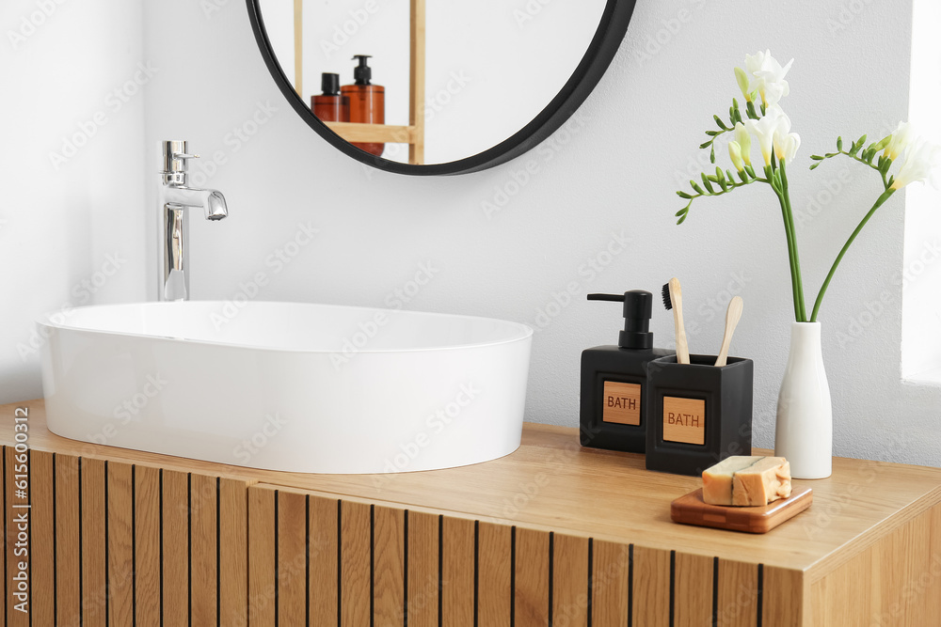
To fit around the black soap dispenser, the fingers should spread seven centimetres.
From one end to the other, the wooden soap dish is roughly twelve centimetres.
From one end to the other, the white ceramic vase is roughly sixteen centimetres.
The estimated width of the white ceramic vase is five centimetres.
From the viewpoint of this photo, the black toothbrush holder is one hundred thirty-six centimetres away.
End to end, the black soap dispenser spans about seventeen centimetres.
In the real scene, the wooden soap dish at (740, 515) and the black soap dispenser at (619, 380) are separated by thirty centimetres, point to point.
